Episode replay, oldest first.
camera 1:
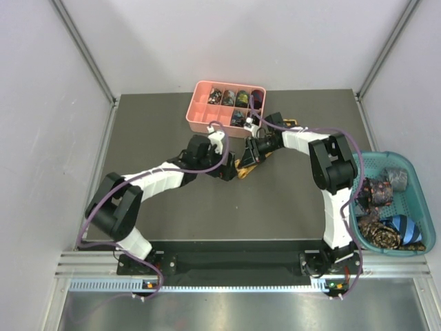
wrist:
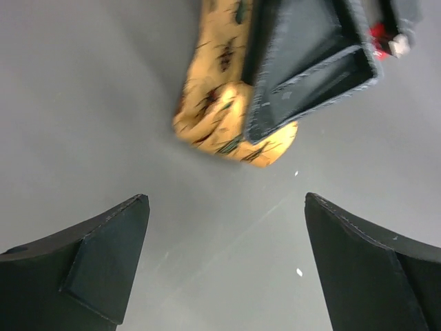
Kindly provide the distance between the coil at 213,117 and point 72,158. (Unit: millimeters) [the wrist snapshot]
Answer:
Approx. 102 mm
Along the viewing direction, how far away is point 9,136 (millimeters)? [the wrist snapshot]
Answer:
Approx. 171 mm
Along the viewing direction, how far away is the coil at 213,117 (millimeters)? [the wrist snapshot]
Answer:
Approx. 170 mm
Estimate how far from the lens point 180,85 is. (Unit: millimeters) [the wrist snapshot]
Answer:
Approx. 208 mm
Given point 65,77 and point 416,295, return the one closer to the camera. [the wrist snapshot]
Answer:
Point 416,295
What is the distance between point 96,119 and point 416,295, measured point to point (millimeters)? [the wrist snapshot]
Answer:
Approx. 195 mm
